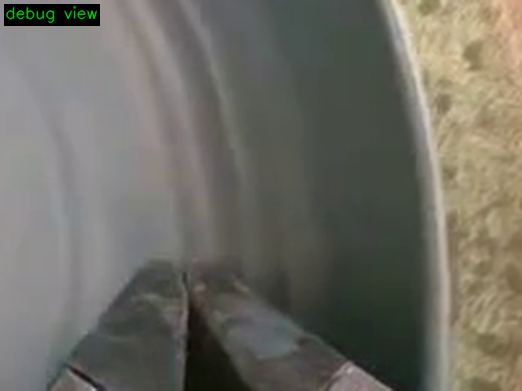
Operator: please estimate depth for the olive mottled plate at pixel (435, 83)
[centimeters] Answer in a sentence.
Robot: The camera is 11.5 centimeters from the olive mottled plate at pixel (435, 83).
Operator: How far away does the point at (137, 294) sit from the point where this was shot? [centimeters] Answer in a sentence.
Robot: I'd say 9.2 centimeters.
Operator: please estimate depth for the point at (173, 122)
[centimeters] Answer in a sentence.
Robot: It's roughly 12.0 centimeters from the lens.
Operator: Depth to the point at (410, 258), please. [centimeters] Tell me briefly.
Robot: Close to 11.3 centimeters.
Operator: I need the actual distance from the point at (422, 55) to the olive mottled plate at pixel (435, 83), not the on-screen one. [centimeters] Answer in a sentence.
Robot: It's about 0.4 centimeters.
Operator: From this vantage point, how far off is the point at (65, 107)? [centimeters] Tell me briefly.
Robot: About 12.0 centimeters from the camera.
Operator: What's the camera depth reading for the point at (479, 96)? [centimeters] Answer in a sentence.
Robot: The camera is 11.5 centimeters from the point at (479, 96).
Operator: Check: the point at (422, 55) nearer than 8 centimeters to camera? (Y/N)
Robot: N
